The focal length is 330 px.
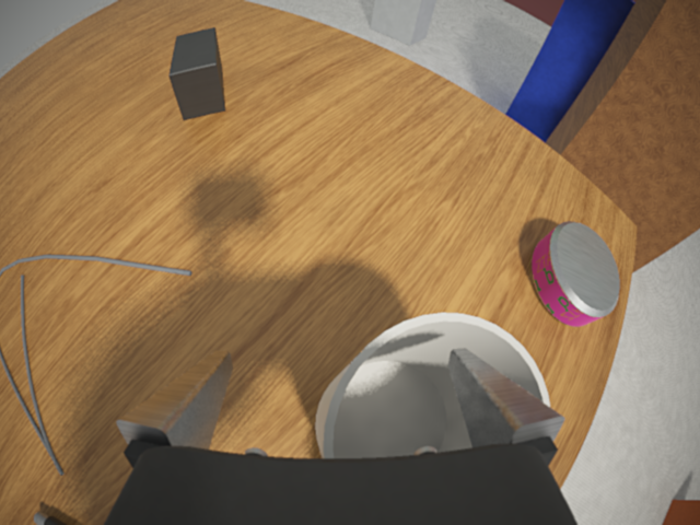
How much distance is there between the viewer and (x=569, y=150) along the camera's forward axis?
2.724 feet

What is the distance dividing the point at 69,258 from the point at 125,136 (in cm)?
14.1

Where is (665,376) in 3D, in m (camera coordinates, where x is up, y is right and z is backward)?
(-0.556, 1.578, -1.018)

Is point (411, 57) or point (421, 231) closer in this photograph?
point (421, 231)

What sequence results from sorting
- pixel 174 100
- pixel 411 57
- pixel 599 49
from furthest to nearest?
pixel 411 57, pixel 599 49, pixel 174 100

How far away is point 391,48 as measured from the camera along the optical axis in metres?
1.721

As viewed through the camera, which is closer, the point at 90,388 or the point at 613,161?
the point at 90,388

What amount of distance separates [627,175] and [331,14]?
2138 mm

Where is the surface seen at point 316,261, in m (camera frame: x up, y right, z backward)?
(0.000, -0.023, -0.227)

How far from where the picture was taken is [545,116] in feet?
4.484

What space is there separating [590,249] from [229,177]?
1.001 feet

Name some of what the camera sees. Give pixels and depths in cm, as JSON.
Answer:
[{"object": "can", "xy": [575, 275], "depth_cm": 20.9}, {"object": "mug", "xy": [413, 388], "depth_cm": 19.3}, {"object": "block", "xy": [197, 74], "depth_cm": 23.4}]

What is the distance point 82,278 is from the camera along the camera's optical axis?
0.196m

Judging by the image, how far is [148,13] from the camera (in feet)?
1.308

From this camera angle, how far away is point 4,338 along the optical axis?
0.525 feet

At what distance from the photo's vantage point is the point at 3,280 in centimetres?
17.9

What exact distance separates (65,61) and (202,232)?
0.501 metres

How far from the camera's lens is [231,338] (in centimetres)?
19.7
